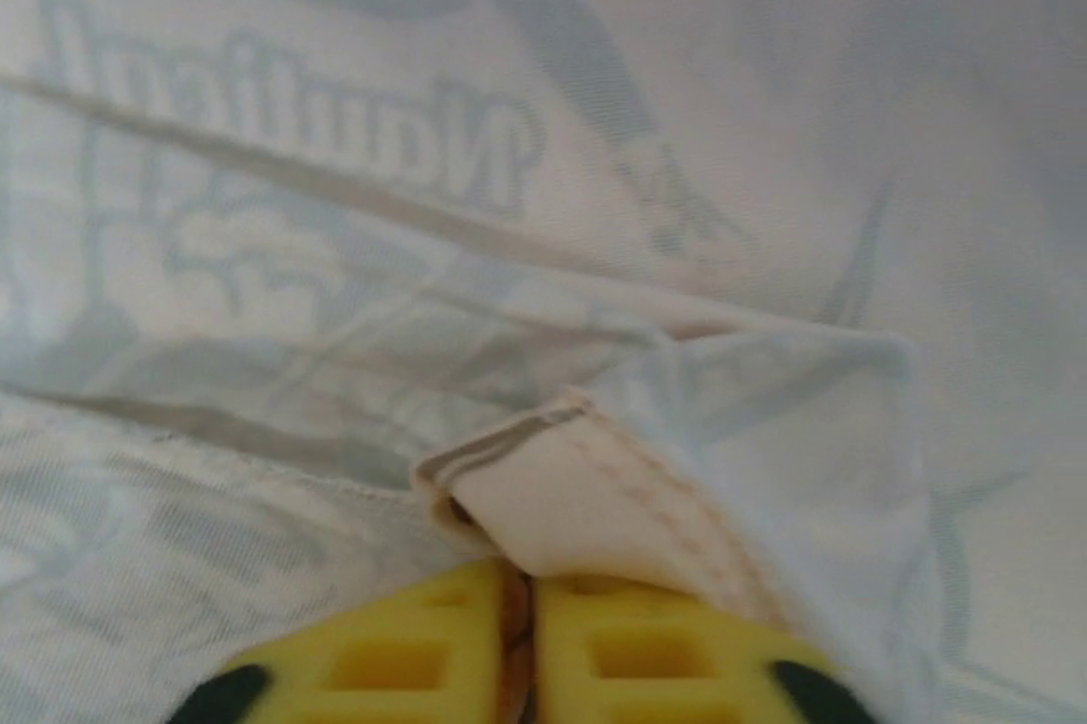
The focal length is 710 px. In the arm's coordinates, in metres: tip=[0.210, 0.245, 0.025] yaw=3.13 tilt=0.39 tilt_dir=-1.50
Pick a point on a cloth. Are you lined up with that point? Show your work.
Cloth: at (319, 181)
Going straight down, the gripper lands at: (521, 570)
Gap right in the picture: about -0.027 m
Gap up in the picture: about 0.056 m
Picture right, in the arm's axes = (cos(yaw), sin(yaw)) = (cos(3.13), sin(3.13)) = (-1.000, 0.012)
Picture up, in the arm's axes = (-sin(yaw), cos(yaw)) = (-0.012, -1.000)
Move = gap right * picture right + gap up * picture up = -0.027 * (-1.000, 0.012) + 0.056 * (-0.012, -1.000) = (0.026, -0.056) m
New position = tip + move = (0.210, 0.245) + (0.026, -0.056) = (0.236, 0.189) m
Distance to move = sqrt(0.026^2 + (-0.056)^2) = 0.062 m
Lined up (within 0.02 m)? 0.062 >= 0.02, so no
